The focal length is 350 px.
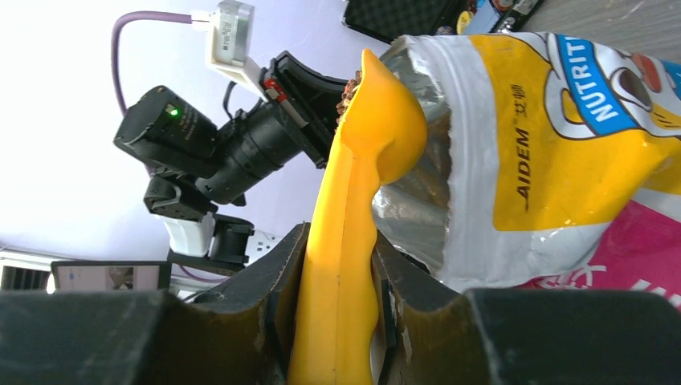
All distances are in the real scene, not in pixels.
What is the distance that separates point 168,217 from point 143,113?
6.29 inches

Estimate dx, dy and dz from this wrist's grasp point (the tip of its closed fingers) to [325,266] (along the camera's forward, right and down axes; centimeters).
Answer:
(-4.4, -0.2, 0.5)

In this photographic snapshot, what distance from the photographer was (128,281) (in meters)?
0.711

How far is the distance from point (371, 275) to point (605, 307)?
79mm

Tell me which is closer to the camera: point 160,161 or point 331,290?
point 331,290

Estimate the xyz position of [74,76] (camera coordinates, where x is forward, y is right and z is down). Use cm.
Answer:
(68.6, -53.5, -23.4)

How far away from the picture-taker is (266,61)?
765mm

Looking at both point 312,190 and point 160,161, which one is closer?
point 160,161

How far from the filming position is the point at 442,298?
74 mm

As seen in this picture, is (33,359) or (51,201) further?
(51,201)

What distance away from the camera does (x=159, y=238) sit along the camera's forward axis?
80.6 centimetres

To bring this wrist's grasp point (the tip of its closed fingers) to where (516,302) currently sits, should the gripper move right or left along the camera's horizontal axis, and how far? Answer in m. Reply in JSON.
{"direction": "right", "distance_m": 0.020}

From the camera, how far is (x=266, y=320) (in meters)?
0.068

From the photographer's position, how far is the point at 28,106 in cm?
67.9

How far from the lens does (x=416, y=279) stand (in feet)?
0.286

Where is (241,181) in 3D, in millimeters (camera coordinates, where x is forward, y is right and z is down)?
(323, -94, -11)

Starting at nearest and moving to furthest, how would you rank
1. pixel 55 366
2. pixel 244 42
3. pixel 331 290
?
pixel 55 366 → pixel 331 290 → pixel 244 42

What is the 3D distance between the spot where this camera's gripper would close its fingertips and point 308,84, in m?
0.173

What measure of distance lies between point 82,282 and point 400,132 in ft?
2.531

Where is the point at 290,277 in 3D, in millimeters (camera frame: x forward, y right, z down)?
(92, -14, 22)

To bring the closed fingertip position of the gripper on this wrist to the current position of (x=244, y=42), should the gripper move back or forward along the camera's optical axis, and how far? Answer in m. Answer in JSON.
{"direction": "forward", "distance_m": 0.108}

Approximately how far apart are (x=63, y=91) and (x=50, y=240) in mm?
323

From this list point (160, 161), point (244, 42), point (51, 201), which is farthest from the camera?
point (51, 201)

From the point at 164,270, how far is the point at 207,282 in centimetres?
12.9

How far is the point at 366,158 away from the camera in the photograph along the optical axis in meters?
0.143

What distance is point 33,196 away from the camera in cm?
72.0

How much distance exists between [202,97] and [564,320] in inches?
32.36
